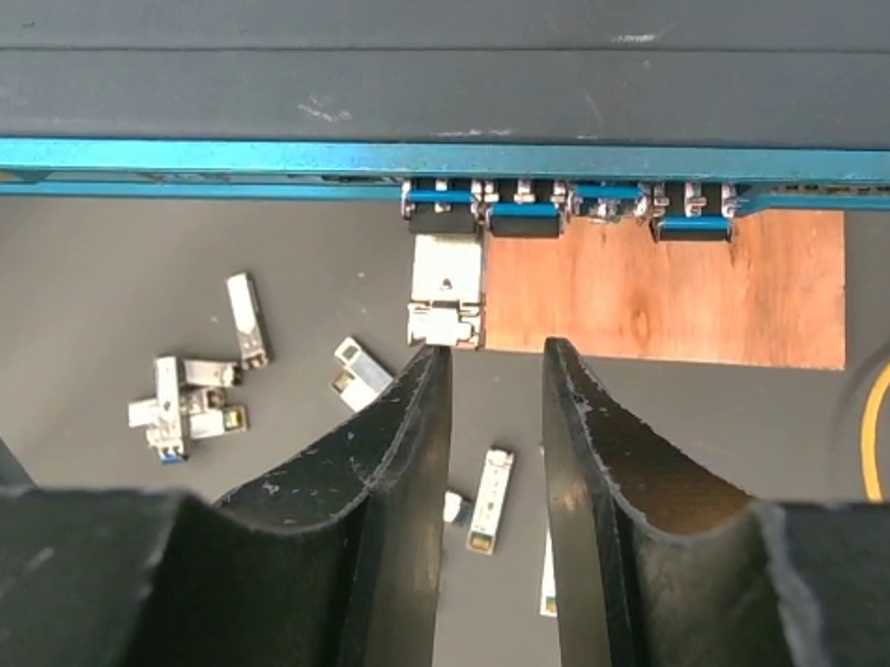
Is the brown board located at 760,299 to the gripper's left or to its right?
right

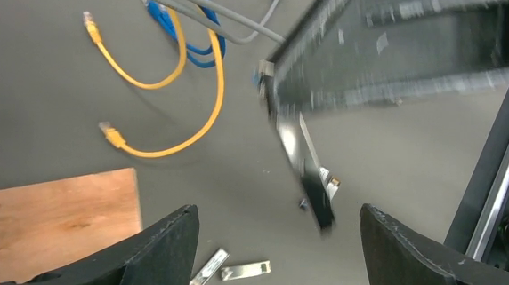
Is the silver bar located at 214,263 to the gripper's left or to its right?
left

